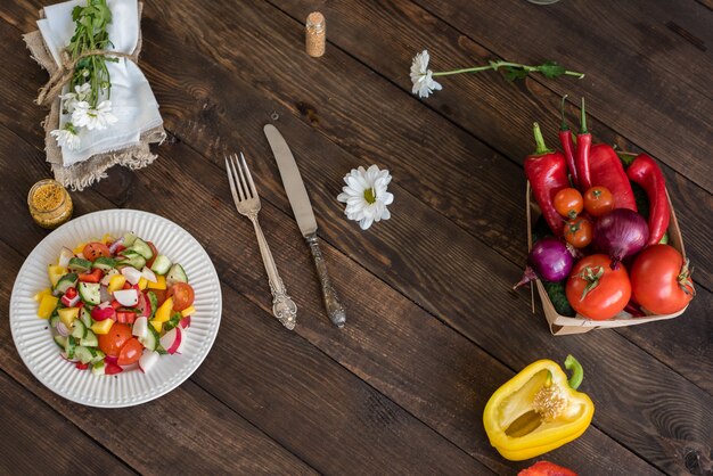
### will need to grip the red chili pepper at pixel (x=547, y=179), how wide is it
Just about 3.7 centimeters.

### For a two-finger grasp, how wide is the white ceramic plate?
I'd put it at 20.7 centimeters.

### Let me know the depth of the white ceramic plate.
111.2 centimeters from the camera.

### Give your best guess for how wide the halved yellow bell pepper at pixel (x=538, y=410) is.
Around 8.1 centimeters across.

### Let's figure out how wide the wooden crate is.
Roughly 15.8 centimeters.

